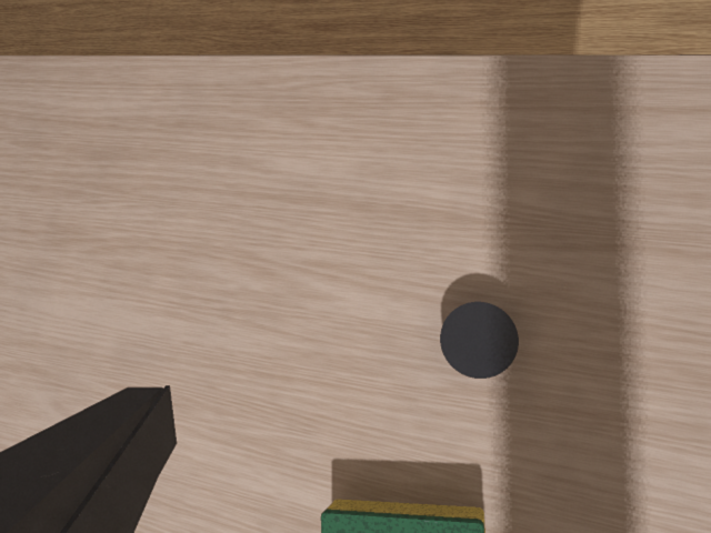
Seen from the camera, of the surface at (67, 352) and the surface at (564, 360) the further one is the surface at (67, 352).
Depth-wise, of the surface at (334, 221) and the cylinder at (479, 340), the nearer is the cylinder at (479, 340).
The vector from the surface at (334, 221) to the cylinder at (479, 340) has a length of 0.141 meters.
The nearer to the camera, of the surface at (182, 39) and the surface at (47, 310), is the surface at (47, 310).
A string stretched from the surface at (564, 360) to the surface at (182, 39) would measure 1.333 meters.
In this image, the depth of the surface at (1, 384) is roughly 0.433 meters.
